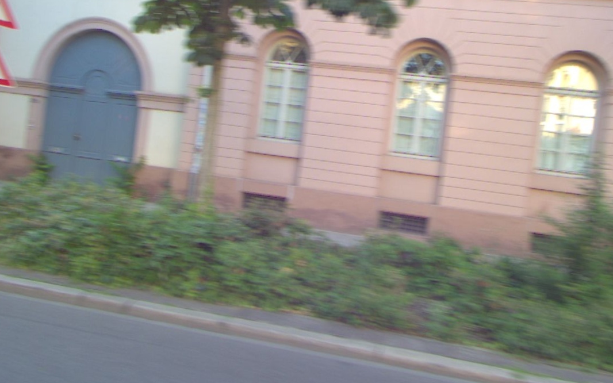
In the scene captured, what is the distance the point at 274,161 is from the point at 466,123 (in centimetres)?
427

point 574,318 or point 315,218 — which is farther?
point 315,218

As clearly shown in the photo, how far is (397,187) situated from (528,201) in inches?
107

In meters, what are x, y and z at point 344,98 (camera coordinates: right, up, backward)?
(0.84, 1.94, -12.18)

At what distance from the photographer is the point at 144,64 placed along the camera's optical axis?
13.8 meters

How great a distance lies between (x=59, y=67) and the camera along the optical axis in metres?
14.6

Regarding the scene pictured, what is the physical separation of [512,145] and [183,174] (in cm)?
718

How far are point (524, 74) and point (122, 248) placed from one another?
863 cm

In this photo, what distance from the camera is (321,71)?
12280 mm

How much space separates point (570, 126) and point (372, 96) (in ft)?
13.5

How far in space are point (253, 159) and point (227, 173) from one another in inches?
26.7

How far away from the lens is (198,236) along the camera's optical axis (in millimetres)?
6358

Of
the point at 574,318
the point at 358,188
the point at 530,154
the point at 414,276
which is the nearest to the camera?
the point at 574,318

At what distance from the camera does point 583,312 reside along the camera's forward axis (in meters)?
6.02

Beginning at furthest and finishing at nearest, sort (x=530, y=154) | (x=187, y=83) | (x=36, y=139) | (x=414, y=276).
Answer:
1. (x=36, y=139)
2. (x=187, y=83)
3. (x=530, y=154)
4. (x=414, y=276)

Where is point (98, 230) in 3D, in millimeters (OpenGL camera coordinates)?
(-2354, -420, -6562)

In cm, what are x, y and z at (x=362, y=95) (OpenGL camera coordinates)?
(122, 199, -1208)

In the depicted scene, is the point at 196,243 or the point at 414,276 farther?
the point at 414,276

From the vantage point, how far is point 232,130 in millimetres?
12795

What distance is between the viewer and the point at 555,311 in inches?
263

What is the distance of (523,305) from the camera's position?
6.68m

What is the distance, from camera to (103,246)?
6.45 metres

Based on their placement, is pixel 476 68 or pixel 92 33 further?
pixel 92 33
